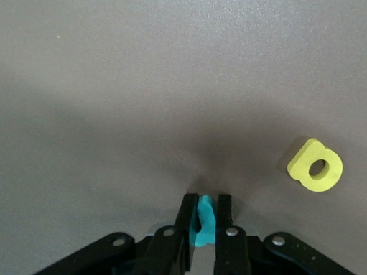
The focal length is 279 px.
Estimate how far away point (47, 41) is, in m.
0.14
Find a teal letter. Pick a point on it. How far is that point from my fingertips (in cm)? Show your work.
Where the fingertips would meet: at (206, 211), depth: about 16.4 cm
Teal letter: at (203, 221), depth: about 14.6 cm
Ahead = object depth - fingertip depth = 14.6 - 16.4 = -1.8 cm
Right of the fingertips: about 0.0 cm
Down from the fingertips: about -0.1 cm
Distance = sqrt(ahead^2 + right^2 + down^2) = sqrt((-1.8)^2 + 0.0^2 + (-0.1)^2) = 1.8 cm
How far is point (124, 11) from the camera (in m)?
0.14
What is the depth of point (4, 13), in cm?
13.8
